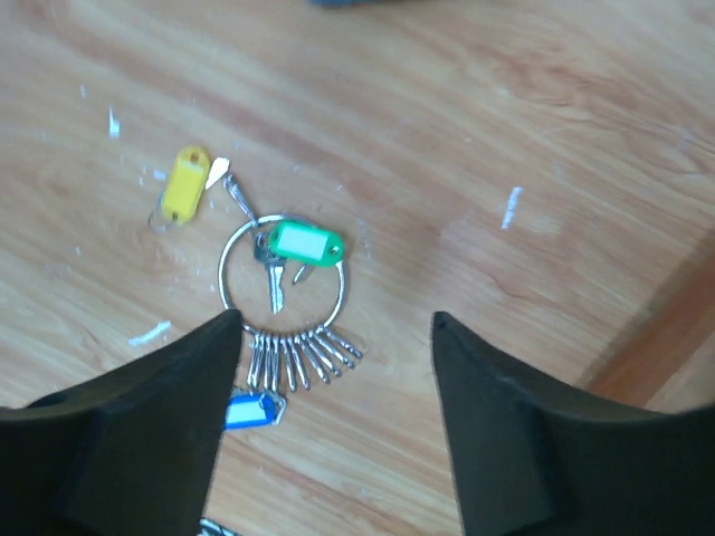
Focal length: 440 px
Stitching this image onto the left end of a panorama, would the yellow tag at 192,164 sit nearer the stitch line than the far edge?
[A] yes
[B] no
[B]
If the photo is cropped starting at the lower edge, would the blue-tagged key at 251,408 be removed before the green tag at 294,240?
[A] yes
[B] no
[A]
